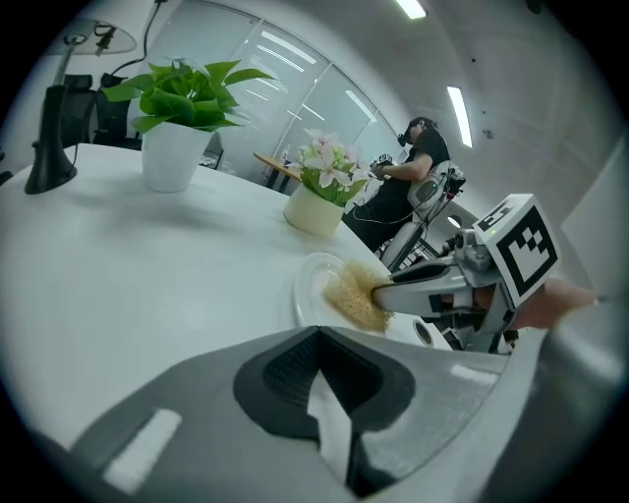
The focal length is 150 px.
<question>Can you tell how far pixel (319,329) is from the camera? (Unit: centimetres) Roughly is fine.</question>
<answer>About 10 cm from the camera.</answer>
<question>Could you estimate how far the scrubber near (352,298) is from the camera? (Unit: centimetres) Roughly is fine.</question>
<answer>16 cm.</answer>
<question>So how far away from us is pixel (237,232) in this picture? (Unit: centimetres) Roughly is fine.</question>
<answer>That's 18 cm.</answer>
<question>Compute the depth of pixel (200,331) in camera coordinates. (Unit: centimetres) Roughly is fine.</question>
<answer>That's 8 cm.</answer>
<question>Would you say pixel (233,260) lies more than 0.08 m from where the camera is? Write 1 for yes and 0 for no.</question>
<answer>1</answer>
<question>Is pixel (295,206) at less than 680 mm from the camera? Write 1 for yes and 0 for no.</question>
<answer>1</answer>
